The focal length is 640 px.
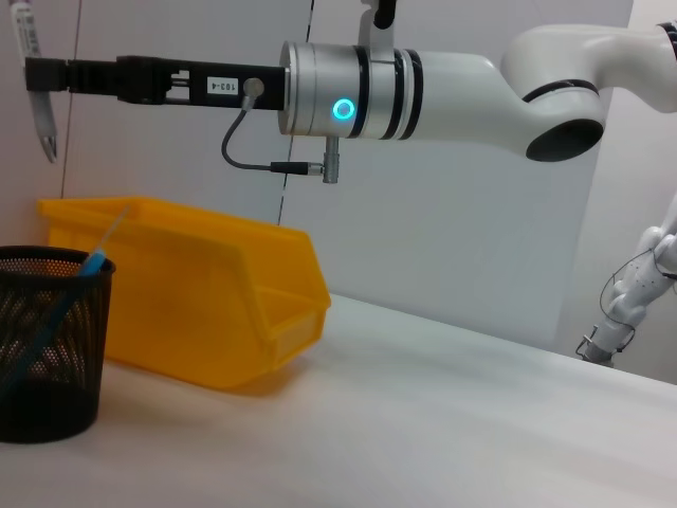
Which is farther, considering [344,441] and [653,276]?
[653,276]

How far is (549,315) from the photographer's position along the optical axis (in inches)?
32.53

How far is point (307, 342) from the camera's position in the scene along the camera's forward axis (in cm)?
57.1

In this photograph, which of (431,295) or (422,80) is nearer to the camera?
(422,80)

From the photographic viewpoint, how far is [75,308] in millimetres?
387

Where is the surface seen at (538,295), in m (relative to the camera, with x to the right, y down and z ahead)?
(0.264, 0.050, 0.826)

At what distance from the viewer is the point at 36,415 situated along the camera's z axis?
389mm

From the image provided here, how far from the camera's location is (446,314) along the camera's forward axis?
0.868 meters

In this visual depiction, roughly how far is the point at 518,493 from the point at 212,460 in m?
0.205

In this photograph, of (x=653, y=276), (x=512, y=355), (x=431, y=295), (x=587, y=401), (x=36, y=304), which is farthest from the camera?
(x=653, y=276)

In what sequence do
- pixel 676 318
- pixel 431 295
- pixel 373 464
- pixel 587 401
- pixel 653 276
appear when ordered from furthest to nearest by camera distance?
pixel 676 318
pixel 653 276
pixel 431 295
pixel 587 401
pixel 373 464

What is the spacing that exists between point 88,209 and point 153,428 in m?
0.229

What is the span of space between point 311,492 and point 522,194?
54.3cm

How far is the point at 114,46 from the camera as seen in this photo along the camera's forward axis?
584 mm

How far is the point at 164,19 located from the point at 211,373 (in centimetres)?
35.6

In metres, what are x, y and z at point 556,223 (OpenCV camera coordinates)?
(0.281, -0.041, 0.808)

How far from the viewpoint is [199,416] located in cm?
46.5

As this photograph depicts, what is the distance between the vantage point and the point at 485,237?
2.753 ft

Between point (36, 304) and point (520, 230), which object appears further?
point (520, 230)

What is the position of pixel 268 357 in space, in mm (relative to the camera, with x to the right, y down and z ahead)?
(-48, 77, 490)

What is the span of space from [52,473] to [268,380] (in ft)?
0.710

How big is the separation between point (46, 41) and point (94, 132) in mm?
92

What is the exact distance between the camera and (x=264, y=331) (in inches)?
18.85
